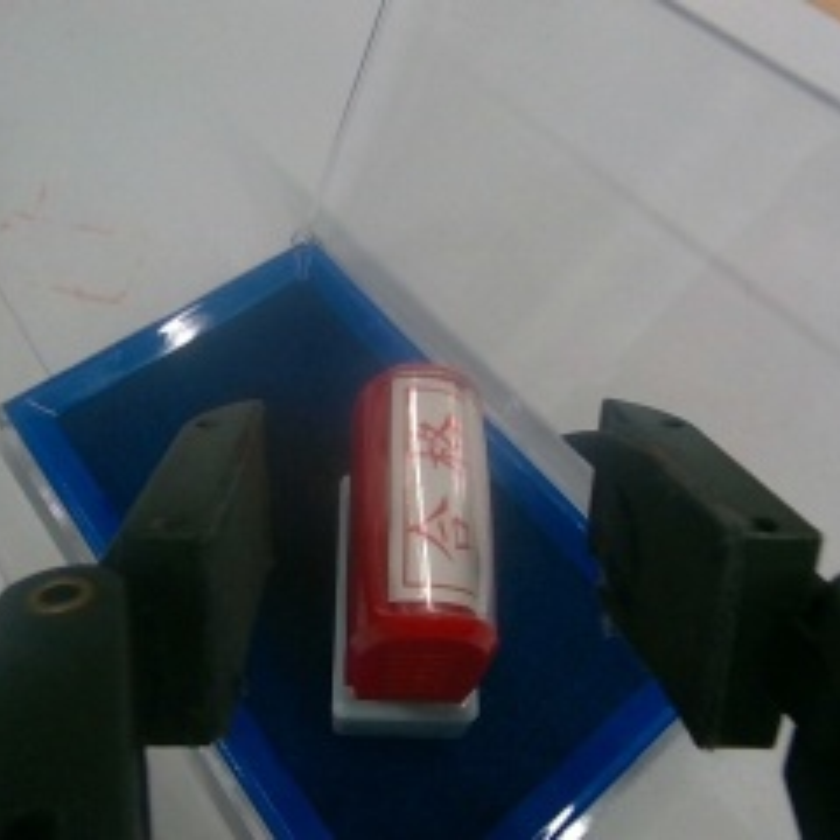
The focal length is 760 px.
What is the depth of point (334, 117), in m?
0.242
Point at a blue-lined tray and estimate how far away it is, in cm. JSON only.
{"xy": [285, 341], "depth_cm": 17.7}
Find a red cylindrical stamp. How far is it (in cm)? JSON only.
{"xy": [421, 635], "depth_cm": 10.0}
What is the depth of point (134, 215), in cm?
21.7
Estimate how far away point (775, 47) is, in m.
0.272
